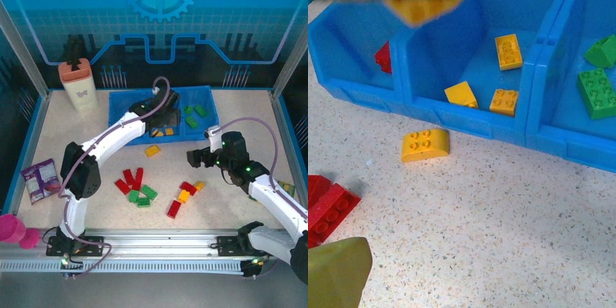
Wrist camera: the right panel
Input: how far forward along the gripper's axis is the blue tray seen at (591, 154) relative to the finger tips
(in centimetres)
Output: Estimated 15cm.
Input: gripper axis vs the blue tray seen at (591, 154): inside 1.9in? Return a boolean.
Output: False
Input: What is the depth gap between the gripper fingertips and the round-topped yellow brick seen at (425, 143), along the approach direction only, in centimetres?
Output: Roughly 22cm.
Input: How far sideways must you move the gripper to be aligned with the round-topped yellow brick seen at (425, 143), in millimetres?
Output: 82mm left, approximately.
